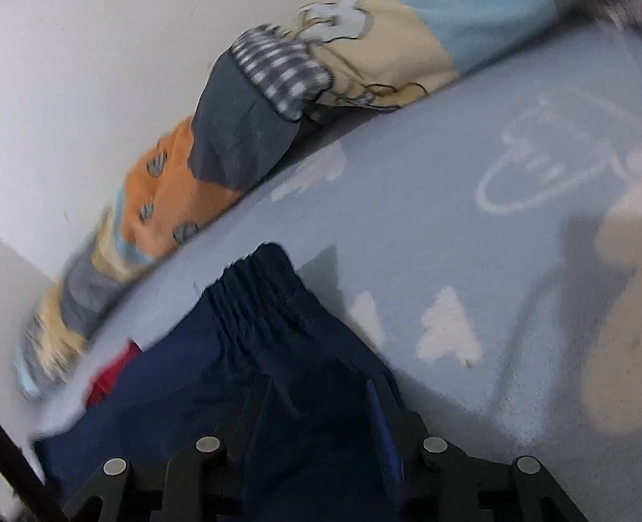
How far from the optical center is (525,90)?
17.7cm

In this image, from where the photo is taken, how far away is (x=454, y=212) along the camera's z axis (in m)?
0.147

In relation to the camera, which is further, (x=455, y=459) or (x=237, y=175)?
(x=237, y=175)

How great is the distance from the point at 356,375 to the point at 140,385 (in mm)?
179

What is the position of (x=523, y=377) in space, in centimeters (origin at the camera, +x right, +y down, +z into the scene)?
(6.5, 3.5, 8.1)

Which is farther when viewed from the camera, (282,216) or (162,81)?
(162,81)

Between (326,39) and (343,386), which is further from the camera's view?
(326,39)

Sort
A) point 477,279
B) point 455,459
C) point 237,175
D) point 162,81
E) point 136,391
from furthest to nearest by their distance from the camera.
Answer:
1. point 162,81
2. point 237,175
3. point 136,391
4. point 477,279
5. point 455,459

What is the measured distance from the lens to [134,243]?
0.404 meters

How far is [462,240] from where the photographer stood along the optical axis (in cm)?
13.3

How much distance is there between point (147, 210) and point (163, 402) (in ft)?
0.923

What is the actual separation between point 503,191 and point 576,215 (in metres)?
0.041

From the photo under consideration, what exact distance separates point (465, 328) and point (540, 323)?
0.029m

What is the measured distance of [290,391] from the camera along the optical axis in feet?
0.415

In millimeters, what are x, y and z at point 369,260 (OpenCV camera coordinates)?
(25, -1, 163)

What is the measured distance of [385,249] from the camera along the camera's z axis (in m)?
0.160

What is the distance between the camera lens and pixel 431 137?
0.207 meters

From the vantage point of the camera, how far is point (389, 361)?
11.7cm

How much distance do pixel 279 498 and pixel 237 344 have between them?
0.292ft

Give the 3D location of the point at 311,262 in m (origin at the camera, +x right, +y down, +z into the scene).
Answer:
(-0.006, 0.001, 0.192)

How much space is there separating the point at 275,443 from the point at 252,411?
3.5cm

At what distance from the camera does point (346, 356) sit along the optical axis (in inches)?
4.97

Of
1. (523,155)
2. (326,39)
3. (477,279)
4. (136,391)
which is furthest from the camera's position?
(326,39)
